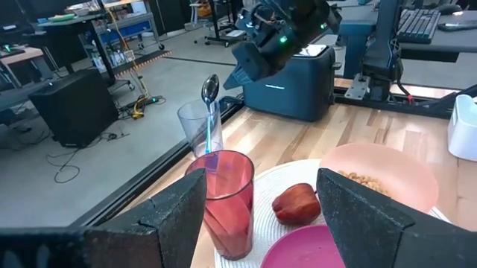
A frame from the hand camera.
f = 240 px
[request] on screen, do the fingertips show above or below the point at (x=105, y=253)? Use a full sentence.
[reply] In the picture, the fingertips are above the point at (x=105, y=253).
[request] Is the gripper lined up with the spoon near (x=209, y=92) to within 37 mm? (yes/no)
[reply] No
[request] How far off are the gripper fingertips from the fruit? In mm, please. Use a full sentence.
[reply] The distance separating the fruit from the fingertips is 290 mm.
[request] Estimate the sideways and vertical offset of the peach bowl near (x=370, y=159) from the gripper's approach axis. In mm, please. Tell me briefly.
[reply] Move 236 mm right and 143 mm down.
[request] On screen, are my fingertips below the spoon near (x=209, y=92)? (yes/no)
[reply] Yes.
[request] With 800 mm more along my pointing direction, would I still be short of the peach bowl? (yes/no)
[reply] No
